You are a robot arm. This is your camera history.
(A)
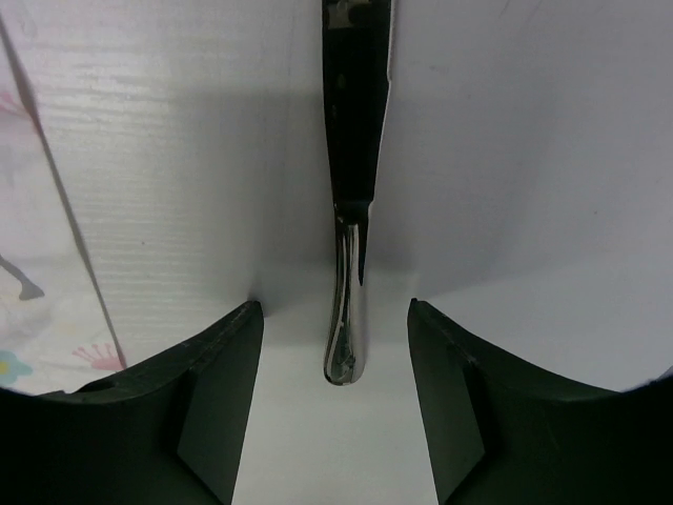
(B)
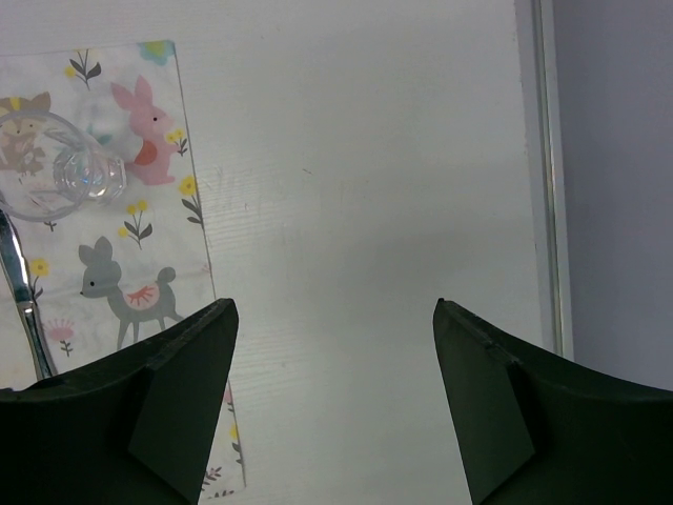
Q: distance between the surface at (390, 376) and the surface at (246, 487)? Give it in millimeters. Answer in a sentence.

It's about 149mm.

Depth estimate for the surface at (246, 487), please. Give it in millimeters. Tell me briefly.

Close to 338mm.

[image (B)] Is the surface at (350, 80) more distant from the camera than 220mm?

yes

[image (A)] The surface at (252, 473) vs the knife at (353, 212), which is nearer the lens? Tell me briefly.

Should be the knife at (353, 212).

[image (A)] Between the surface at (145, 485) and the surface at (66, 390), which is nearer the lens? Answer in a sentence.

That would be the surface at (145, 485).

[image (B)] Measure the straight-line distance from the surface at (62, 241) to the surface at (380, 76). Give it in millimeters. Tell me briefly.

~270mm

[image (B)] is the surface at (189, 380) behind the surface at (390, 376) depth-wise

no

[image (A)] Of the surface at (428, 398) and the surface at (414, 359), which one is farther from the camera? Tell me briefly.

Probably the surface at (414, 359).

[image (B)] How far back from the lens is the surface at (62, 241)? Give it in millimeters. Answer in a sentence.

I'd say 305mm.

